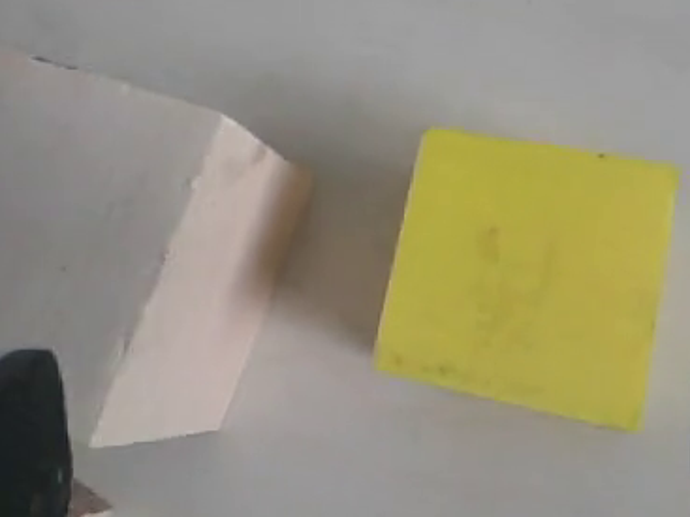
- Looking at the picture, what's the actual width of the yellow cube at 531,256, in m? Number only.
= 0.059
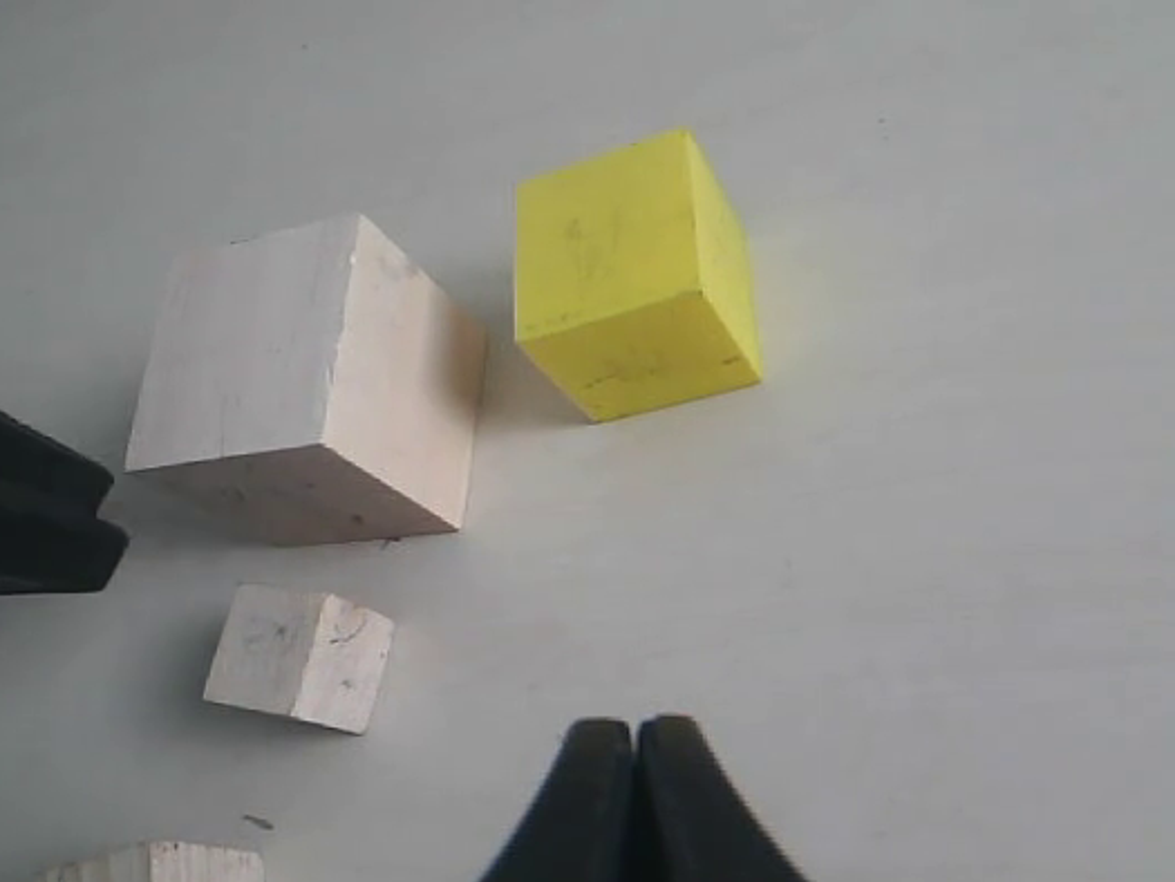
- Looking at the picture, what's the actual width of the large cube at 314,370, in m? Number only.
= 0.108
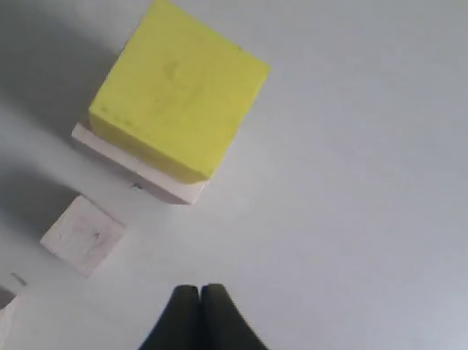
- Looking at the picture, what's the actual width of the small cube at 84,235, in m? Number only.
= 0.038
